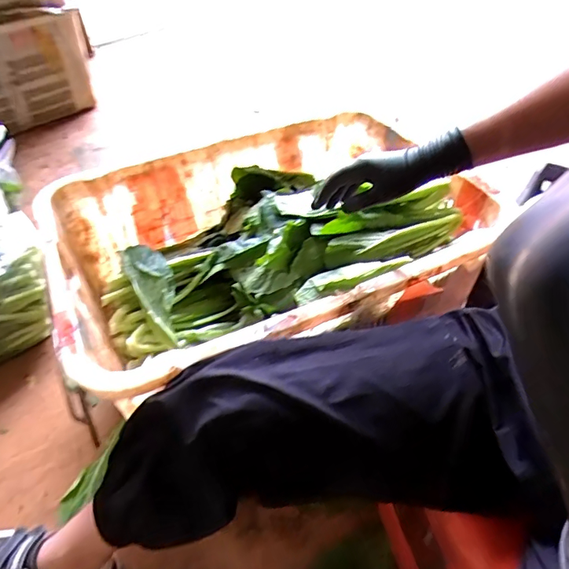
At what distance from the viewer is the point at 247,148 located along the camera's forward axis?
0.922 m

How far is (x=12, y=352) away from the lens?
38.75 inches

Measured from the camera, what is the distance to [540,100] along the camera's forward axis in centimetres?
46.7

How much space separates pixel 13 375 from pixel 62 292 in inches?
21.59

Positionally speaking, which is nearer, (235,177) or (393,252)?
(393,252)

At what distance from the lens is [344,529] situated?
0.708 m

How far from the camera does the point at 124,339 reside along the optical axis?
0.795 m

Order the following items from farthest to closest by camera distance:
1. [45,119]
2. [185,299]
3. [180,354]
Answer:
[45,119]
[185,299]
[180,354]

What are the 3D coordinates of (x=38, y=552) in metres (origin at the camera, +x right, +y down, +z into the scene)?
(-0.339, 0.369, 0.620)

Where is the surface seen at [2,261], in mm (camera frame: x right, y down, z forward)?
(-569, -47, 910)

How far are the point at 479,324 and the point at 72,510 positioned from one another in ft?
2.388

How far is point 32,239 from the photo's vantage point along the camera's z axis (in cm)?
97.8

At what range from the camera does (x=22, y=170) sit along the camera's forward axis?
167.0cm

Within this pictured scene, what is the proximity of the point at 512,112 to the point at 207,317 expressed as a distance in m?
0.574

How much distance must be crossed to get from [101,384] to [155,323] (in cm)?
30.5

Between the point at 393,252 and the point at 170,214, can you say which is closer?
the point at 393,252

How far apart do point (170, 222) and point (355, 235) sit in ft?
1.404

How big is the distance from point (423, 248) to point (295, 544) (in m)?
0.521

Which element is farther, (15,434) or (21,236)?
(21,236)

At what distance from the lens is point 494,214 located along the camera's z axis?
74.8cm

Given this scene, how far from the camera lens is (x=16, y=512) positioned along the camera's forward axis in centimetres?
78.1

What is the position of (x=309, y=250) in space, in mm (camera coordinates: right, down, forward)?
(40, -55, 724)

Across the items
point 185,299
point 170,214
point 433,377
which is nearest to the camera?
point 433,377
